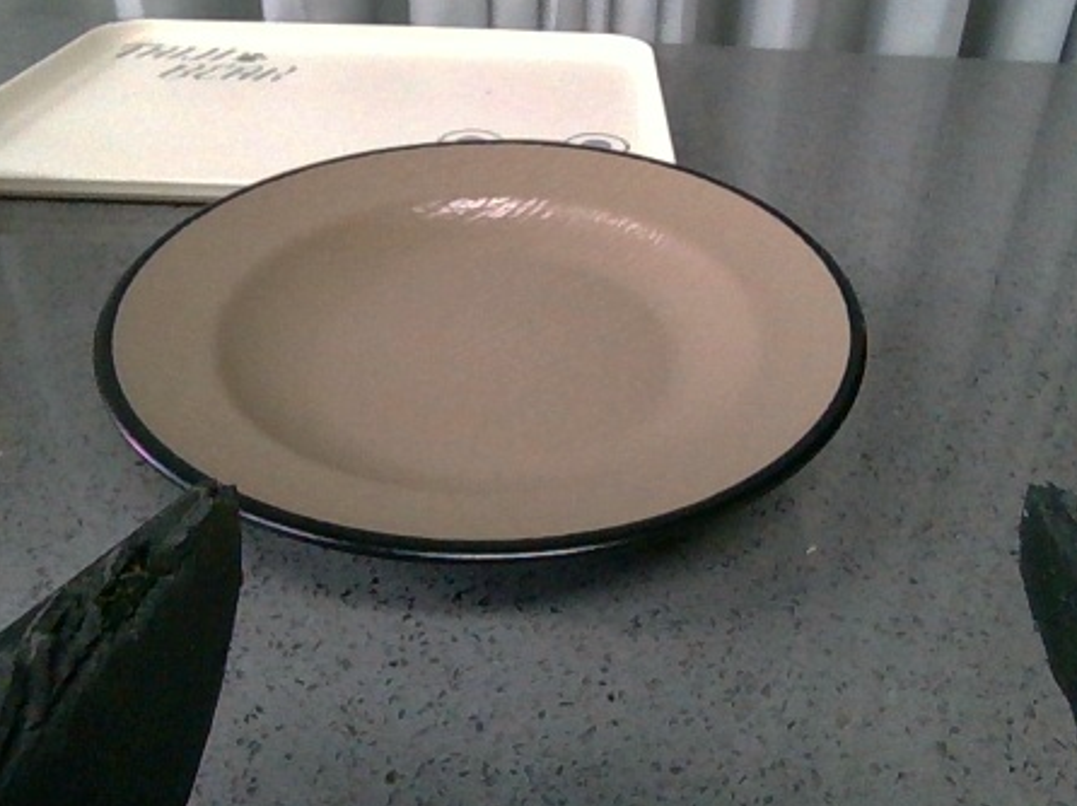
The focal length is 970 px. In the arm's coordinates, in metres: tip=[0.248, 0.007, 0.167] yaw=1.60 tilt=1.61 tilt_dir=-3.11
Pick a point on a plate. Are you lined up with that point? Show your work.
Plate: pixel (438, 351)
Where the gripper would land if it went straight down: below the picture
Offset right in the picture ≈ -0.042 m
Offset up in the picture ≈ 0.199 m
Picture right, in the arm's axes = (cos(yaw), sin(yaw)) = (cos(1.60), sin(1.60)) = (-0.029, 1.000)
Picture up, in the arm's axes = (-sin(yaw), cos(yaw)) = (-1.000, -0.029)
Move = offset right · picture right + offset up · picture up = -0.042 · (-0.029, 1.000) + 0.199 · (-1.000, -0.029) = (-0.198, -0.048) m
New position = tip + move = (0.248, 0.007) + (-0.198, -0.048) = (0.050, -0.041) m
Distance to move = √((-0.198)² + (-0.048)²) = 0.204 m
Lined up (within 0.02 m)? 0.204 ≥ 0.02, so no
